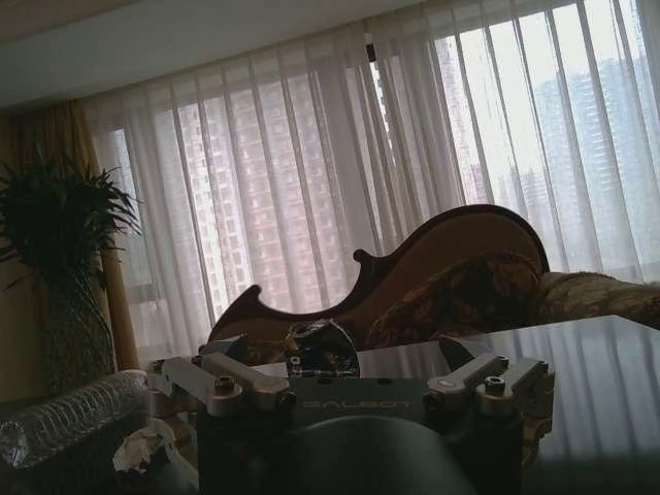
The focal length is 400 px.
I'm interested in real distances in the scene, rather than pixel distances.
[request] Tell me the distance between the point at (x=97, y=334) and the point at (x=496, y=19).
[reply] 2.85 m
[request] I wonder if the point at (x=631, y=304) is further away from the camera than the point at (x=108, y=304). Return a boolean.
[reply] false
[request] What is the distance between the camera and the point at (x=97, y=334)?
[reply] 2.03 m
